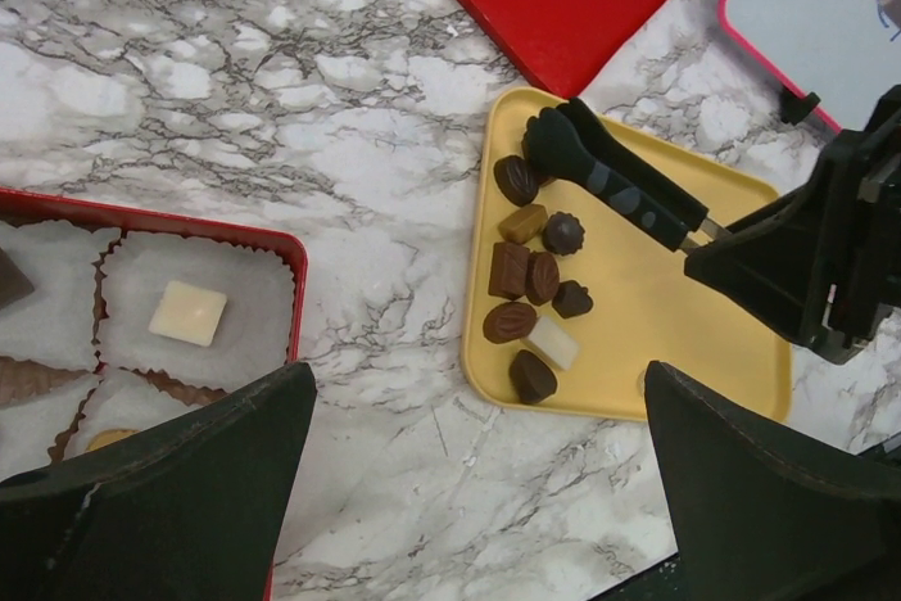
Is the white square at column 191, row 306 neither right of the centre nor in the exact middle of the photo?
Yes.
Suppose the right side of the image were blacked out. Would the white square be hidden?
No.
